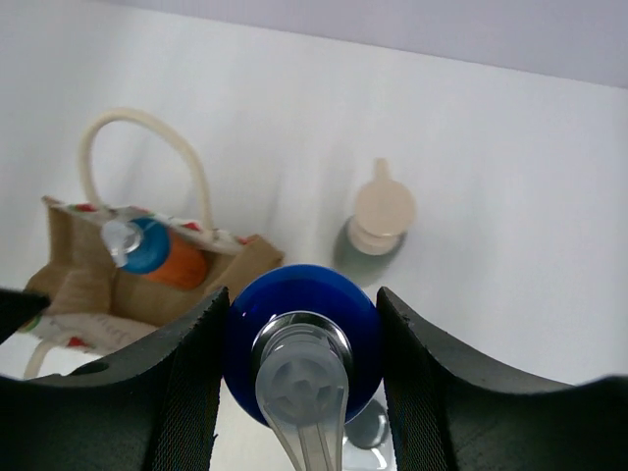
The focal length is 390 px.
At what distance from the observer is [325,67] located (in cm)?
57.2

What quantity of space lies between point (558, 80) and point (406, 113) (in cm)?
23.0

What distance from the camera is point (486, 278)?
486 mm

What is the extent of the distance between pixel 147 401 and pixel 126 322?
16.59 inches

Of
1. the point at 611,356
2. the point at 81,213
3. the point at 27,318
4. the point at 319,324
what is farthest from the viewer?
the point at 611,356

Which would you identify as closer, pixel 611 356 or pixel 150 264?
pixel 150 264

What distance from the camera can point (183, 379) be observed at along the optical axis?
8.6 centimetres

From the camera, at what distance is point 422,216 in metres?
0.509

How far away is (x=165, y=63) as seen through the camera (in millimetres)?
584

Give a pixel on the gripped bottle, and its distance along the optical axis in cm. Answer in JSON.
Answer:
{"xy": [299, 329], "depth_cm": 10.7}

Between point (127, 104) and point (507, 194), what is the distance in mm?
559

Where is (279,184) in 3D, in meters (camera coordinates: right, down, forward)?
(-0.047, -0.074, 0.527)

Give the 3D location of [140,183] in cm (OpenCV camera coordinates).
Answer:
(-24.1, -7.6, 53.3)

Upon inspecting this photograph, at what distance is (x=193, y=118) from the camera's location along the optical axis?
1.830ft

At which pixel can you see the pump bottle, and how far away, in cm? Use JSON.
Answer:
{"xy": [382, 221], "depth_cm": 29.5}

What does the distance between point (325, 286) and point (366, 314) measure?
0.016 m

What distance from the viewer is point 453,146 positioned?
53.4 centimetres

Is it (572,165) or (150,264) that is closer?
(150,264)

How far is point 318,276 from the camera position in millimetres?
123
